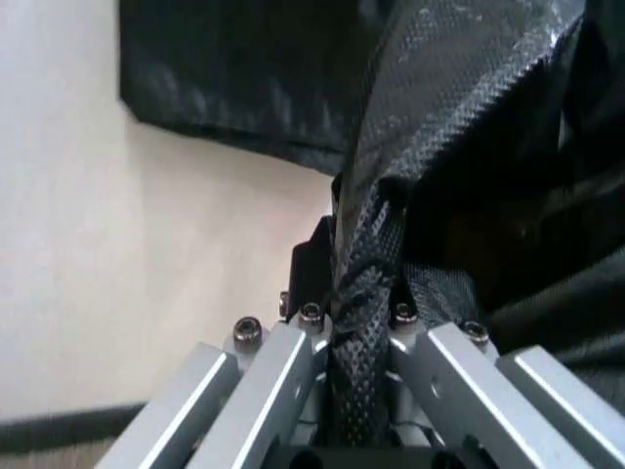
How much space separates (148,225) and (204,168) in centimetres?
8.8

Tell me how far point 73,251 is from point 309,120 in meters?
0.302

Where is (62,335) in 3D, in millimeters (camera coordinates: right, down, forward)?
(-326, 94, 408)

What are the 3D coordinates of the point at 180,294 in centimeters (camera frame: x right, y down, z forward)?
(-18.7, 5.9, 44.8)

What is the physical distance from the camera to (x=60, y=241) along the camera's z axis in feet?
1.188

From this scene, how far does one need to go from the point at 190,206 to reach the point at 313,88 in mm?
195

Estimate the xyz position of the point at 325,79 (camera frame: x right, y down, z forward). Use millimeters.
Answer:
(14, -121, 320)

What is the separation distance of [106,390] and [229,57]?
1.359 ft

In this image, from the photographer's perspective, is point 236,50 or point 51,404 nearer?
point 236,50

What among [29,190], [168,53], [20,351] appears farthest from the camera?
[20,351]

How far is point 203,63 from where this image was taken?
0.286m

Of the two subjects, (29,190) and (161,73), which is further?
(29,190)

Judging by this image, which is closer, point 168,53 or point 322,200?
point 168,53

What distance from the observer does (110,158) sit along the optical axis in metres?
0.348

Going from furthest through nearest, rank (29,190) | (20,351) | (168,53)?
(20,351) → (29,190) → (168,53)

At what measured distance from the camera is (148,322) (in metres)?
0.448

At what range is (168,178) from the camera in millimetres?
378

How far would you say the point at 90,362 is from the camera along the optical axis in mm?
438

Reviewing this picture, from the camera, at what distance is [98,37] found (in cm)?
30.0

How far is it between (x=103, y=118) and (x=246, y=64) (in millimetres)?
165

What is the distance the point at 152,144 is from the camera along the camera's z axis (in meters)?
0.358

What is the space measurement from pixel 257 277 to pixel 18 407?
0.346m

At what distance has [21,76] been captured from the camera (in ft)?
0.960
